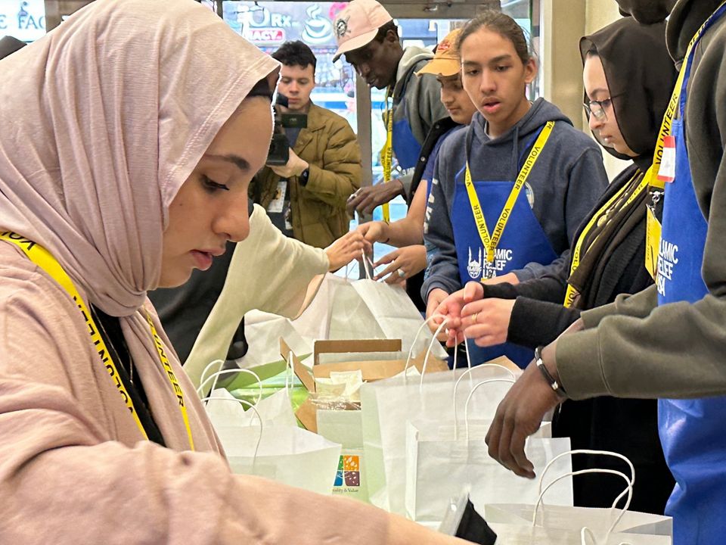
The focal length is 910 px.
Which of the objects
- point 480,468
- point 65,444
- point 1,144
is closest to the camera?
point 65,444

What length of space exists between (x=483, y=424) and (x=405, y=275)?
4.67 feet

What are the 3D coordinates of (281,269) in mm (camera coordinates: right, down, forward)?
(-234, -10, 2633)

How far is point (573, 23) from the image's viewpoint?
482 cm

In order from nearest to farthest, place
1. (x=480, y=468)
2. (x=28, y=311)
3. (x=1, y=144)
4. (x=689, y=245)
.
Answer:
(x=28, y=311)
(x=1, y=144)
(x=689, y=245)
(x=480, y=468)

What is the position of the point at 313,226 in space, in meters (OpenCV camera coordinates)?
(-0.27, -0.25, 4.92)

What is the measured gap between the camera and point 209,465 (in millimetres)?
601

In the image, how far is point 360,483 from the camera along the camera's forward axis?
1.89 metres

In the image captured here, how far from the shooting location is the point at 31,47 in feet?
3.20

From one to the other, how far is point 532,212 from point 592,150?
24cm

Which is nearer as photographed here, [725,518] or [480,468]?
[725,518]

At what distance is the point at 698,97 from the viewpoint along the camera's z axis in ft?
3.51

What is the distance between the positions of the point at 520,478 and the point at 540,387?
1.34 feet

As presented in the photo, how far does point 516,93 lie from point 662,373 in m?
1.73

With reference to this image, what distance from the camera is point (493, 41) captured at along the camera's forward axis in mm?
2692

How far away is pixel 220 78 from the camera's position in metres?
0.96

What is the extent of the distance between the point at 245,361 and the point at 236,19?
13.7 ft

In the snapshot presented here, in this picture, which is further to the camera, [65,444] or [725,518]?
[725,518]

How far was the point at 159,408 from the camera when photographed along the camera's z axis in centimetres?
106

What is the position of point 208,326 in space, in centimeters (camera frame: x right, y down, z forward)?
(-42, 15, 249)

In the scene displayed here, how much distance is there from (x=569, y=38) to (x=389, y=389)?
3573mm

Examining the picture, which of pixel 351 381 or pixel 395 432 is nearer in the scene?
pixel 395 432

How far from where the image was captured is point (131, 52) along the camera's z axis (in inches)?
36.9
